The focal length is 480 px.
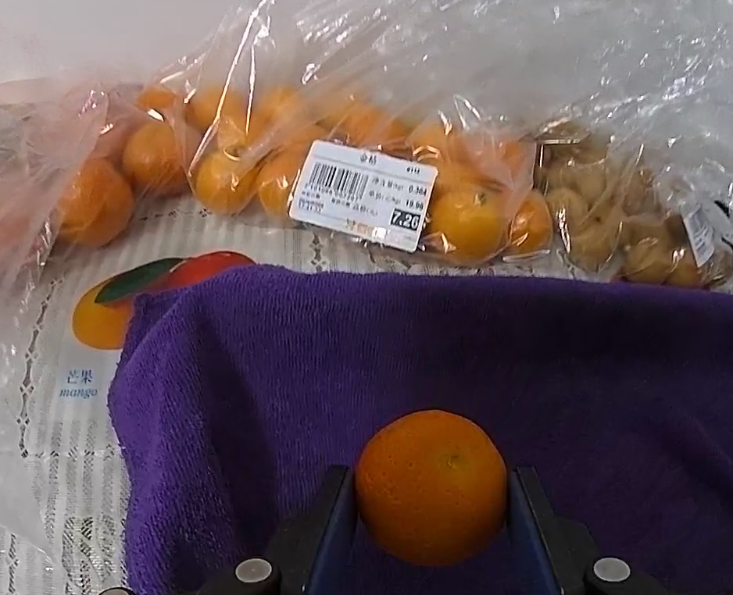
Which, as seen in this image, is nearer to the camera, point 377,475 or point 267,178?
point 377,475

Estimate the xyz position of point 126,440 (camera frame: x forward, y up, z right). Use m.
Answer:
(0.129, -0.040, -0.074)

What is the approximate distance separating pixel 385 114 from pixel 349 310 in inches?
4.08

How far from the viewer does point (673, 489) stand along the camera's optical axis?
0.149 metres

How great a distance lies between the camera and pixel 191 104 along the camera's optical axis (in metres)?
0.206

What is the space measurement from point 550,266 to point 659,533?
0.129 m

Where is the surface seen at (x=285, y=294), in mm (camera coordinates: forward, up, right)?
(149, 1, -25)

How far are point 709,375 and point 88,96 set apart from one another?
31.7 cm

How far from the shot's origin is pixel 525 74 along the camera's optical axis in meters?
0.212

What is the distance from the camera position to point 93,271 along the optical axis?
0.631ft

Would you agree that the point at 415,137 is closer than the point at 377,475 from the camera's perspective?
No

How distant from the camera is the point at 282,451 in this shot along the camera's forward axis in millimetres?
145

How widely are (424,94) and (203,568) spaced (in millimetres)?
205

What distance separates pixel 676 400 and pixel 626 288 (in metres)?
0.058

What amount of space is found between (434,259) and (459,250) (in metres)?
0.011

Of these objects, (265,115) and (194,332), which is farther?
(265,115)

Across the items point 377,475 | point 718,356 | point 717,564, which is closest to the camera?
point 377,475

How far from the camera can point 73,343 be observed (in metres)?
0.169

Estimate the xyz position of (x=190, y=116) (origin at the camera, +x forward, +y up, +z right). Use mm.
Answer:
(209, 87, -86)

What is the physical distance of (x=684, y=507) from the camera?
5.68 inches

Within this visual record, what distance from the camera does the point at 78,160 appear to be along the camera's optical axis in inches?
6.77

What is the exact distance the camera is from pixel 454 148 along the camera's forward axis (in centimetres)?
20.4

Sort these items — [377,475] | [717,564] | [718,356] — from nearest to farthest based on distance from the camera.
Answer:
[377,475]
[717,564]
[718,356]
